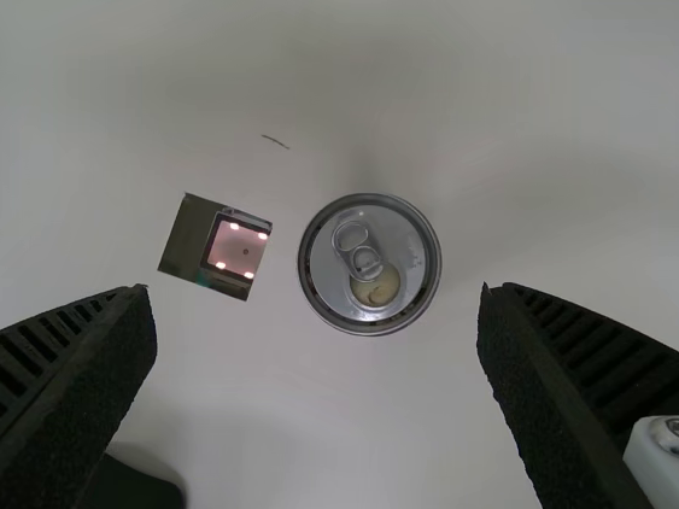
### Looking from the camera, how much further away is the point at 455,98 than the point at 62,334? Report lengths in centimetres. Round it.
24

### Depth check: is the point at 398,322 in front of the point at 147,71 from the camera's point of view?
yes

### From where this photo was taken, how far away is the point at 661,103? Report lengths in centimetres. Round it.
32

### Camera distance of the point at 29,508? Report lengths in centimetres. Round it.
7

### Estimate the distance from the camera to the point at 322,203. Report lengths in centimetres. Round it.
34

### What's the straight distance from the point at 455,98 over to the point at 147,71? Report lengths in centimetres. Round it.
23

